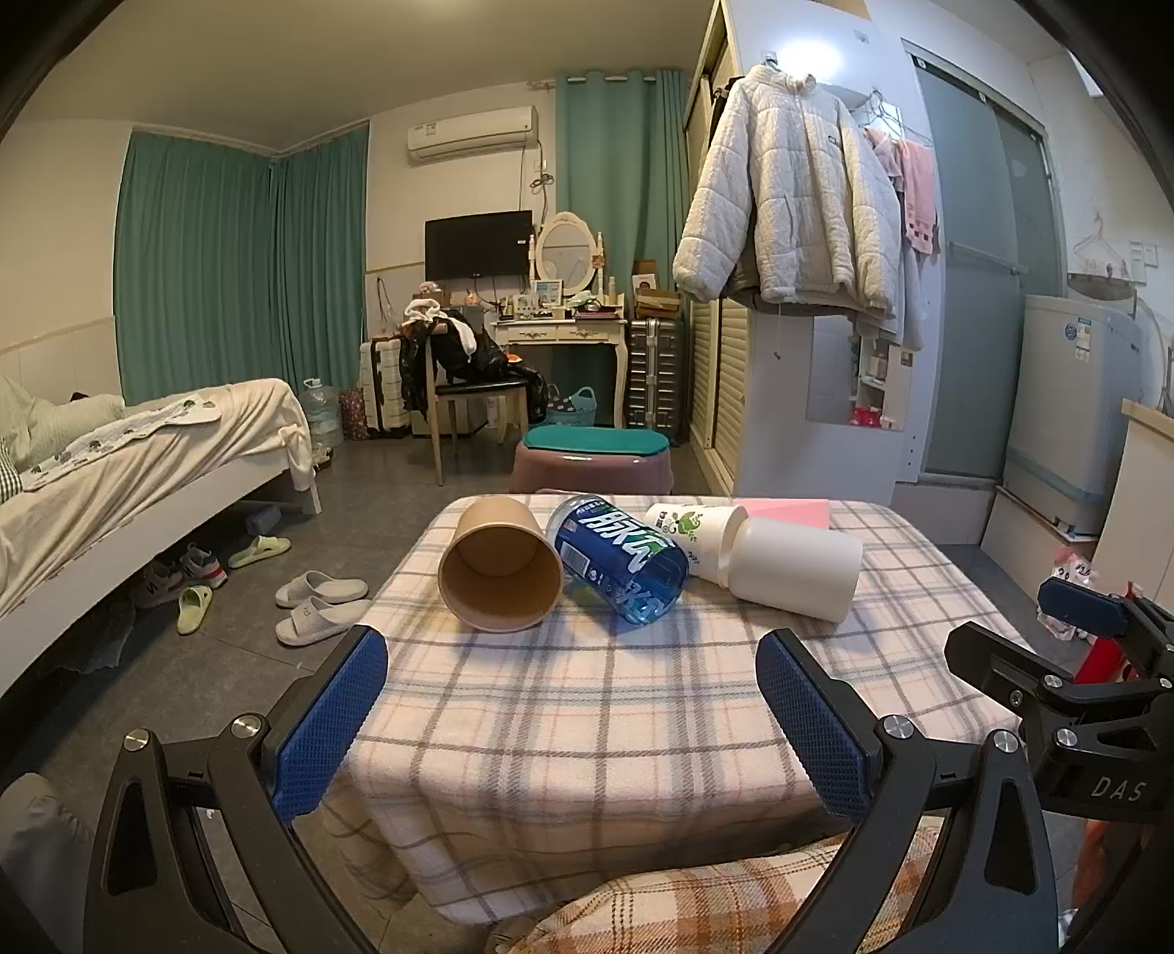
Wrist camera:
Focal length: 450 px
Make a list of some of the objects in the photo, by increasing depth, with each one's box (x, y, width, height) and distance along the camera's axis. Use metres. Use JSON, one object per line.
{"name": "blue plastic bottle", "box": [547, 495, 141, 130], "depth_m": 0.300}
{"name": "white paper cup", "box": [643, 504, 105, 83], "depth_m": 0.350}
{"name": "pink paper", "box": [734, 498, 95, 31], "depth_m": 0.367}
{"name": "brown paper cup", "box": [437, 495, 127, 138], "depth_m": 0.384}
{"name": "plastic stool", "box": [510, 425, 164, 70], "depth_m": 0.873}
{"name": "white puffer jacket", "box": [674, 65, 227, 252], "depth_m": 0.875}
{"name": "gray slipper", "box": [275, 596, 96, 51], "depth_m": 1.013}
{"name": "green slipper", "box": [177, 585, 35, 51], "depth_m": 1.051}
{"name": "gray slipper", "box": [275, 570, 93, 38], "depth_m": 1.154}
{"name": "green slipper", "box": [227, 536, 64, 33], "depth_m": 1.376}
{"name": "wooden chair", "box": [425, 321, 103, 165], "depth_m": 1.913}
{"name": "white air conditioner", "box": [407, 106, 131, 55], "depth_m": 2.117}
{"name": "oval mirror", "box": [535, 212, 61, 84], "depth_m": 2.471}

